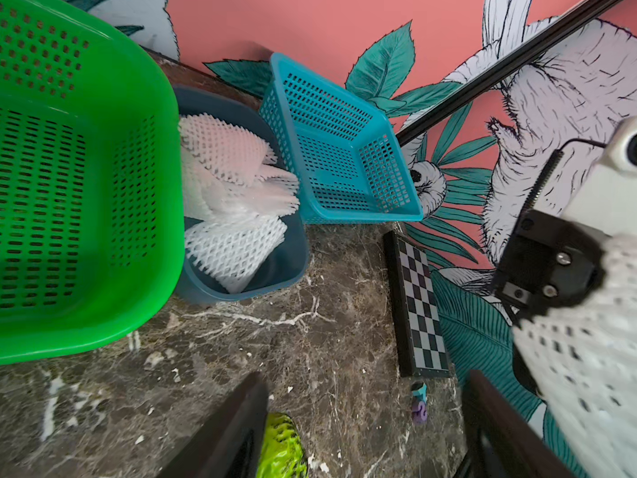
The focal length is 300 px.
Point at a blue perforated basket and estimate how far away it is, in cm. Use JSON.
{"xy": [332, 130], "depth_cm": 66.2}
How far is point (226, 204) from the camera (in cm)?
30.2
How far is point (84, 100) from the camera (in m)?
0.301
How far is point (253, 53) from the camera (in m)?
0.507
